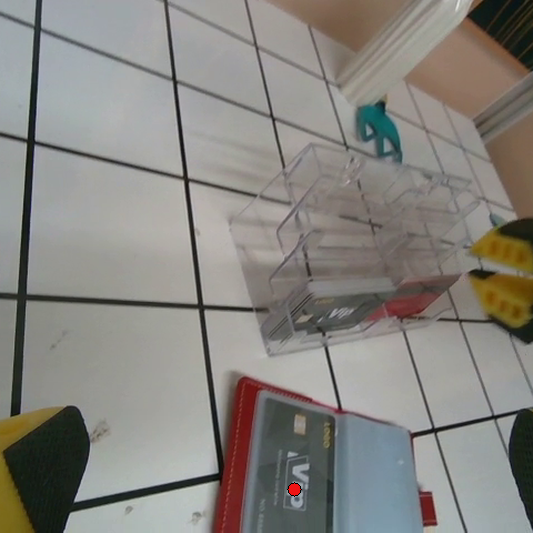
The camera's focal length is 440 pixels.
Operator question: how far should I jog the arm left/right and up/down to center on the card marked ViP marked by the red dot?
Left: 0.000 m; down: 0.153 m
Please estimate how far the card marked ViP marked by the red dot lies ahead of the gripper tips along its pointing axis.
Roughly 0.101 m
